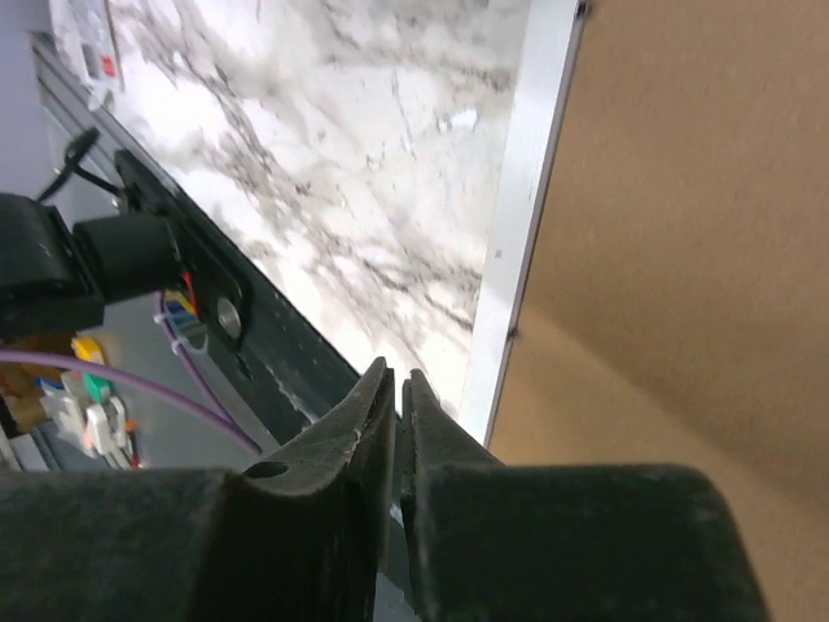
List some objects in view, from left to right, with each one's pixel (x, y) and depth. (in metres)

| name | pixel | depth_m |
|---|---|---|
| silver metal strip | [8, 456] | 1.801 |
| silver metal strip | [64, 97] | 0.476 |
| green plastic object | [100, 390] | 0.713 |
| silver metal strip | [555, 27] | 0.155 |
| brown cardboard panel | [676, 306] | 0.147 |

